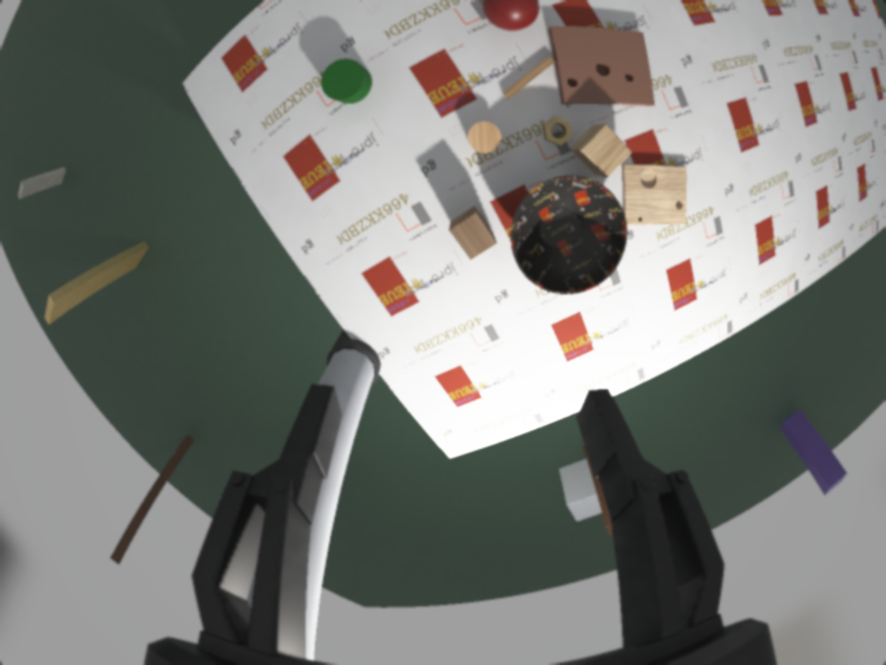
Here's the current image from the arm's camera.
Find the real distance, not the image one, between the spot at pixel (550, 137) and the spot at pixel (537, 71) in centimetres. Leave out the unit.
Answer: 8.9
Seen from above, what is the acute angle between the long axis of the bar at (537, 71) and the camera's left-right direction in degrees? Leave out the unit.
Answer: 45
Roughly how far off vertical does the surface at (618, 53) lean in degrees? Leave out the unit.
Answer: 90
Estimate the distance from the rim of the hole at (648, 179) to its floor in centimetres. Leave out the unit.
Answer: 0.6
